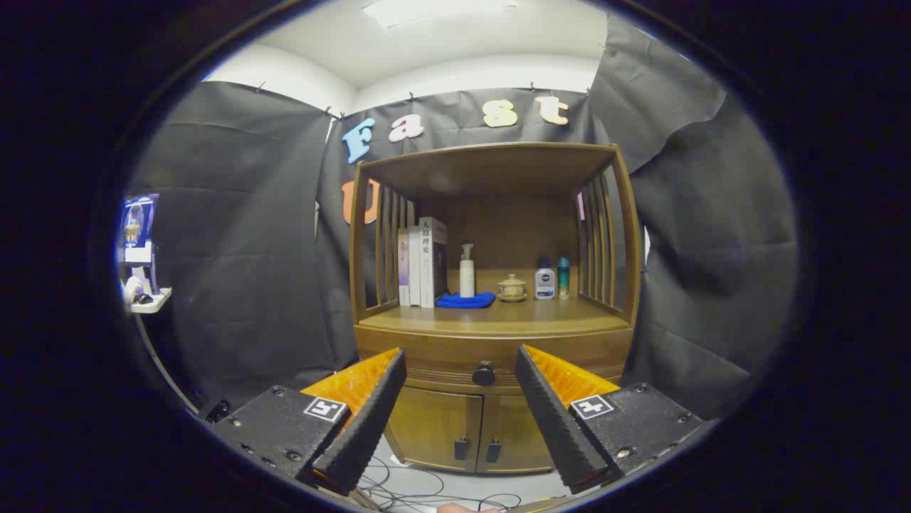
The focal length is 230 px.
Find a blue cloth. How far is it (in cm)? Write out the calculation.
Position in the image: (466, 301)
Edges: (436, 301), (494, 300)
Apparent span = √((494 - 436)² + (301 - 300)²) = 58 px
Real span ≈ 15.3 cm
Distance from the camera = focal length × real span / apparent span = 230 × 15.3 / 58 = 60.7 cm
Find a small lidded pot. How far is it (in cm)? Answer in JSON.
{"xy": [512, 287], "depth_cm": 63.1}
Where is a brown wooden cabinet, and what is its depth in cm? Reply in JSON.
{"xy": [491, 335], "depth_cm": 36.9}
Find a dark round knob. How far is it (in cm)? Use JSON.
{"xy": [483, 372], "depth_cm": 31.3}
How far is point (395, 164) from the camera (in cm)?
44.1
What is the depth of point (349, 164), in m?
1.185
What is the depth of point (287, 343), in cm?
82.2
